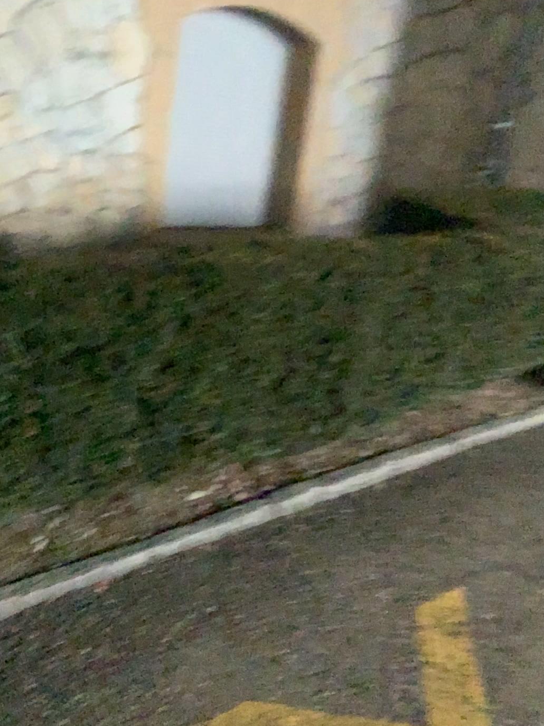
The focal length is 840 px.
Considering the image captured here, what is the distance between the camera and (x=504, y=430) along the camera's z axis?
11.7ft

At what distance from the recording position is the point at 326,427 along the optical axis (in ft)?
9.04

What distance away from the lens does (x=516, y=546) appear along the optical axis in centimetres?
277

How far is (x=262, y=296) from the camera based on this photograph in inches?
98.3

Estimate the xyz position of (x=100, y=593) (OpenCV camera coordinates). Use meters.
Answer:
(-0.45, 0.60, 2.22)

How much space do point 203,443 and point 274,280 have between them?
0.53 m

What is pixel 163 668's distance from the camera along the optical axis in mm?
2018

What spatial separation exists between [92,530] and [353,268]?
3.75ft

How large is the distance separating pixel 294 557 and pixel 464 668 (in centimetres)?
58

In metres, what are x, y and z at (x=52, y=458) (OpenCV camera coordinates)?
(-0.55, 0.24, 2.12)

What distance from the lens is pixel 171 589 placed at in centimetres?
229

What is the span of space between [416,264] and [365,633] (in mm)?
1279

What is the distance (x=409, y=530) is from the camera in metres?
2.76

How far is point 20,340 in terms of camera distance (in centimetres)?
201

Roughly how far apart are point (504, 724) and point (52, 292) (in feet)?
4.92

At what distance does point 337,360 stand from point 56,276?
3.20 ft

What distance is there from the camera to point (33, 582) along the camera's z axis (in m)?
2.21

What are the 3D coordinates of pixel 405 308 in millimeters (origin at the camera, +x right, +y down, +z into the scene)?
(462, -190, 2892)
